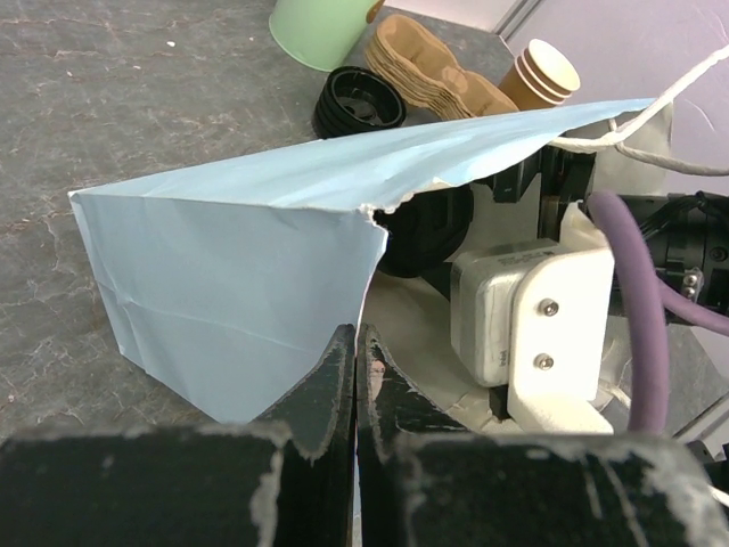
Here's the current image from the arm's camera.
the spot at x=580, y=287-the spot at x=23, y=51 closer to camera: the spot at x=580, y=287
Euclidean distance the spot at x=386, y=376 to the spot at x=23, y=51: 0.460 metres
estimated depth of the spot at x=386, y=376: 0.102 metres
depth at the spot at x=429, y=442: 0.033 metres
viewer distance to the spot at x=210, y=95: 0.479 metres
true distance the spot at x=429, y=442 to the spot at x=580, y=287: 0.135 metres
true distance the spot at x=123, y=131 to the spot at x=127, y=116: 0.018 metres
